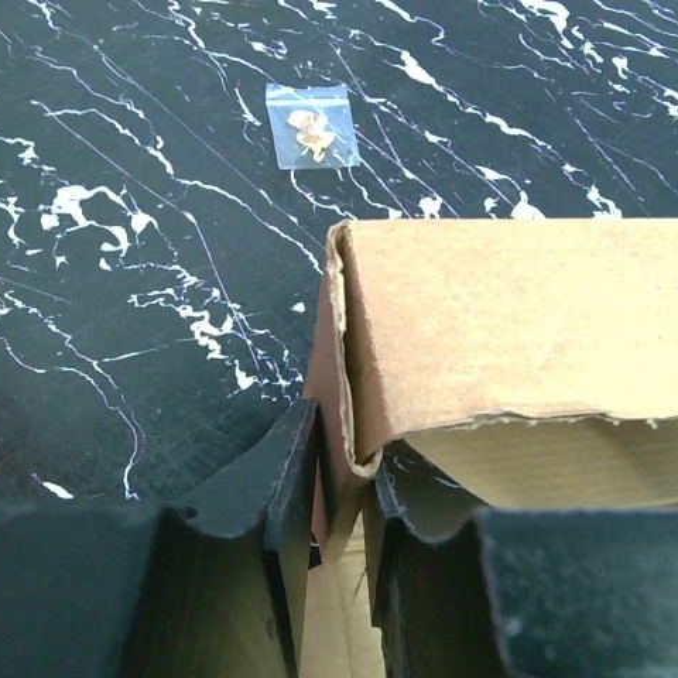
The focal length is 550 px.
Dragging the box @ (x=569, y=363) to the left in the image: away from the centre or toward the centre? -> Toward the centre
To tow the box @ (x=569, y=363) toward the nearer side edge of the picture, do you pull it left? -> No
